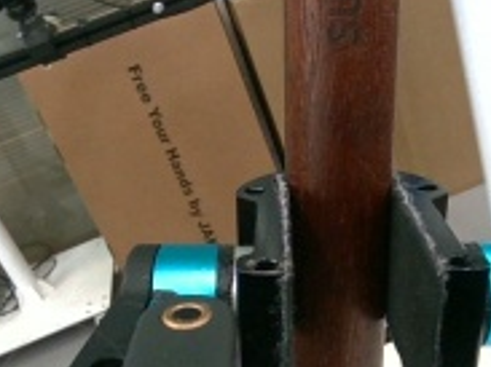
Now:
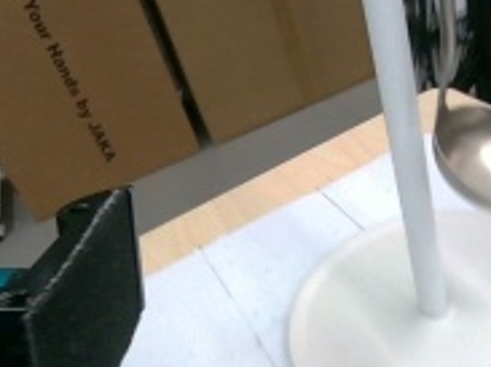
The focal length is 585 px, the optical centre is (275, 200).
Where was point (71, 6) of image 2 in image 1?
[190, 113]
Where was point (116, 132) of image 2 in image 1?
[224, 230]
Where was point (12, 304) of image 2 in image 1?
on the gripper
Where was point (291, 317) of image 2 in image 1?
out of view
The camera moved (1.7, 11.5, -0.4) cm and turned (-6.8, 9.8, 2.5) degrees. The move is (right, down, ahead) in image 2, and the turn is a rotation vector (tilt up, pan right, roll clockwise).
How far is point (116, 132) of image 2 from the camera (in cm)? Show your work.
Same point in image 1: (224, 230)
Lens distortion: small
Without the rotation = (224, 230) rotated by (6.8, -9.8, -2.5) degrees = (120, 165)
Shift in y = 165 - 132 = 33 px
Pixels from centre = 165 - 200 = -35 px
Depth = (focal length × move down - pixels from centre × move ahead) / shift = (585 × 11.5 - (-35) × (-0.4)) / 33 = (6727.5 - 14) / 33 = 6713.5 / 33 = 203.4 cm
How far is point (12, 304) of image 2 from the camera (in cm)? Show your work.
Same point in image 1: it moves with the camera, so can't triangulate
Estimated depth ≈ 6.6 cm
